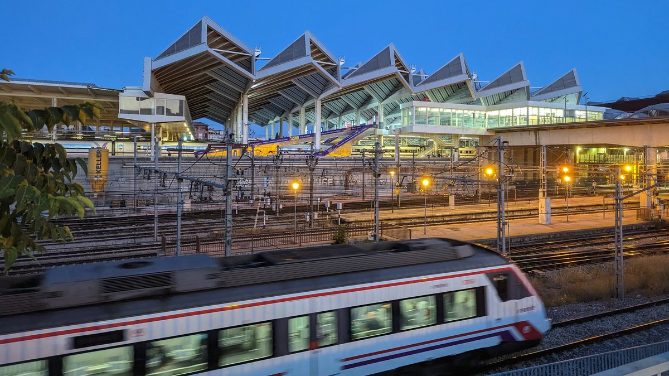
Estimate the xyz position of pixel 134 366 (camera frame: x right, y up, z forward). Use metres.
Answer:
(-2.19, -1.95, 4.64)

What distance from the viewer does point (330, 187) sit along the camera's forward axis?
112 feet

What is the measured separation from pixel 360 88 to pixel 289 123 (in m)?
14.6

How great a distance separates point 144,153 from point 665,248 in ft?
125

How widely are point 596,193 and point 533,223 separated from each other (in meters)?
22.9

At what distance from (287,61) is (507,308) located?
34.2 m

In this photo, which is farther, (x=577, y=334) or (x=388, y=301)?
(x=577, y=334)

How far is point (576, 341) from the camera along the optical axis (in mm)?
8227

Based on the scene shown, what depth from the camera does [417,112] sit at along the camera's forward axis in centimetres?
4506

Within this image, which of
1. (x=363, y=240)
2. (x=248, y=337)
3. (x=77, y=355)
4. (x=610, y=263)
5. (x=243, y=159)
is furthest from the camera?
(x=243, y=159)

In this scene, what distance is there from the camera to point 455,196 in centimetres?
3862

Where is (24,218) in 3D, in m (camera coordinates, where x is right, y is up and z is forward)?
(-1.48, -0.15, 2.03)

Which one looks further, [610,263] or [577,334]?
[610,263]

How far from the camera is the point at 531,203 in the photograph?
36594mm

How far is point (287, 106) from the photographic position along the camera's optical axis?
57750 mm

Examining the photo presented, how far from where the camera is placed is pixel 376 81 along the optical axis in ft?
154

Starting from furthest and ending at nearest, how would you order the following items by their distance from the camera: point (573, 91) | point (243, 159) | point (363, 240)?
point (573, 91) → point (243, 159) → point (363, 240)

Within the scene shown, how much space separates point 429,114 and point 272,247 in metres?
31.8

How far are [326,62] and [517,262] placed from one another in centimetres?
2994

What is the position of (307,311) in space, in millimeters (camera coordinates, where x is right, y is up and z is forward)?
(-358, -1628, 5621)

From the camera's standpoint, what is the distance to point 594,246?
19.4 m

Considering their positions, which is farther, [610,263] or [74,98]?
[74,98]

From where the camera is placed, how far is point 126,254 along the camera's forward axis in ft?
52.4
